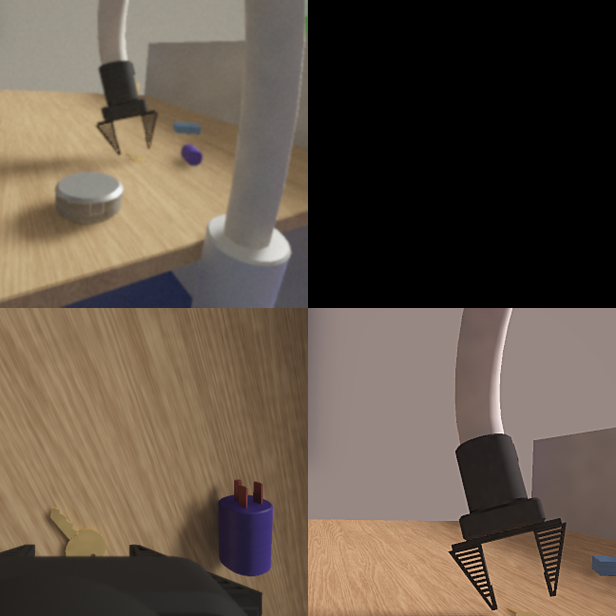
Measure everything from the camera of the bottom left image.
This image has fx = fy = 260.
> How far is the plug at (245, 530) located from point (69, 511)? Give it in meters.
about 0.115 meters
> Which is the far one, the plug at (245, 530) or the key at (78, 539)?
the plug
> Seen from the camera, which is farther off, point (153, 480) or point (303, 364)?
point (303, 364)
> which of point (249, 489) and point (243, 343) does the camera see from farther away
point (249, 489)
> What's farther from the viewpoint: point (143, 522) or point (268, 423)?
point (268, 423)
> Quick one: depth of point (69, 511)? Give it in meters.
about 0.155 meters
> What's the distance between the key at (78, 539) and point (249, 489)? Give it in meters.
about 0.138 meters
